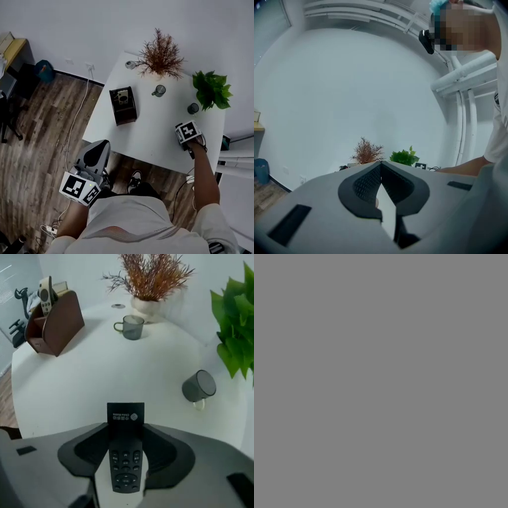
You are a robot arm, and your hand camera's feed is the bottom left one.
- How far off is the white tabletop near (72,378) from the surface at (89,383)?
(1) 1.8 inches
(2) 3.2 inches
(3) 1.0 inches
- 1
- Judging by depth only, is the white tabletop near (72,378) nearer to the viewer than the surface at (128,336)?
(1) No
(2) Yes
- 2
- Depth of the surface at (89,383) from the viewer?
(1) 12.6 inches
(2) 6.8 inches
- 2
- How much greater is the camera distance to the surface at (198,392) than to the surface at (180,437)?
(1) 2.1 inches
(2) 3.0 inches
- 2
